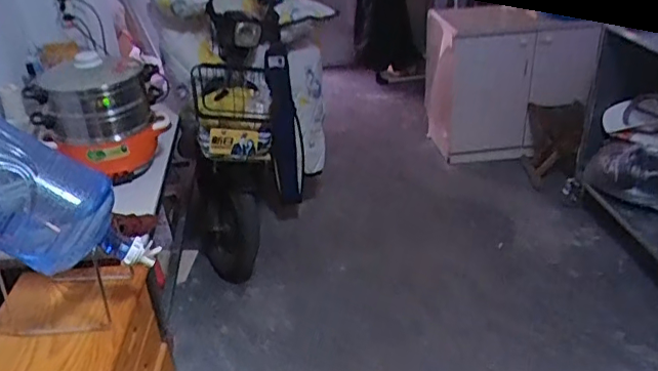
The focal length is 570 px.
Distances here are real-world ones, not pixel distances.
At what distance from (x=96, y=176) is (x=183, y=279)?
3.470 ft

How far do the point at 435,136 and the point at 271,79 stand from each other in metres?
1.119

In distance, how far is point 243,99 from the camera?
189.8 cm

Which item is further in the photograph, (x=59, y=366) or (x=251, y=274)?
(x=251, y=274)

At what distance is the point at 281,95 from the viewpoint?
2127mm

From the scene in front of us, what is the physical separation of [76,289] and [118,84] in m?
0.605

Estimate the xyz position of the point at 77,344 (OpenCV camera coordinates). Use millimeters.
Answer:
(-586, 371, 1324)

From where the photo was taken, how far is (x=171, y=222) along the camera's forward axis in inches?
92.49

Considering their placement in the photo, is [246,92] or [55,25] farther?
[55,25]

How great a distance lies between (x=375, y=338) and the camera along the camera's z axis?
1939mm

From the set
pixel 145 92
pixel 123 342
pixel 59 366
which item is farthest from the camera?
pixel 145 92

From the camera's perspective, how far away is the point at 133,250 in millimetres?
1375

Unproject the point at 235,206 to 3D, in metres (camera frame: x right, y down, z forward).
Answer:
(-0.372, 0.083, 2.252)

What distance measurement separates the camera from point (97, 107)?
1.678 m

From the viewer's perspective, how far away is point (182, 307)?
2156mm

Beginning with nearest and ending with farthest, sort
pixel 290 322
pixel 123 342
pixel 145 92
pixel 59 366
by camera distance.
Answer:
pixel 59 366, pixel 123 342, pixel 145 92, pixel 290 322

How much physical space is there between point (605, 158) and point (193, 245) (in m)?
1.754

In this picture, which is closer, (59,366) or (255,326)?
(59,366)

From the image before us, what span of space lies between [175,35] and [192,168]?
71.9 cm

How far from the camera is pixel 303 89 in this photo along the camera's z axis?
2.229 metres

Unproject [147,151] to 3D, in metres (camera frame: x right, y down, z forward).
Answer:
(-0.589, -0.111, 1.842)

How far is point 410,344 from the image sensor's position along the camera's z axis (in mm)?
1887

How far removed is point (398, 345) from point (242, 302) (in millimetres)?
637
